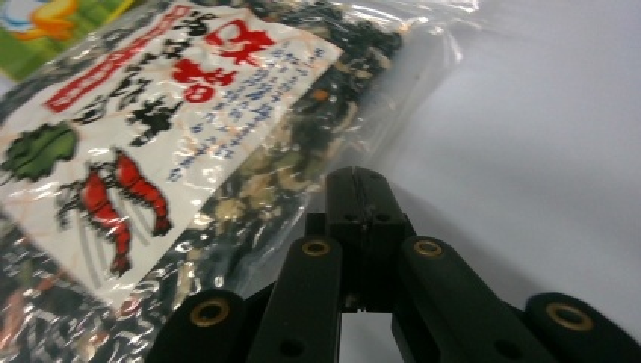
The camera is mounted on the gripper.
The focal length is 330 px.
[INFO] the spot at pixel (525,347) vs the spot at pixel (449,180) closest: The spot at pixel (525,347).
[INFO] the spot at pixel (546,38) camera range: 5.2 inches.
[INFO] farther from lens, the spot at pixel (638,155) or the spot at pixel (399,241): The spot at pixel (638,155).
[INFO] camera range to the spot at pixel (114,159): 4.2 inches.
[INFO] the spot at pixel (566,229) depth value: 4.0 inches.
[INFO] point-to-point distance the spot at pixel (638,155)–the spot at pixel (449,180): 2.3 inches.
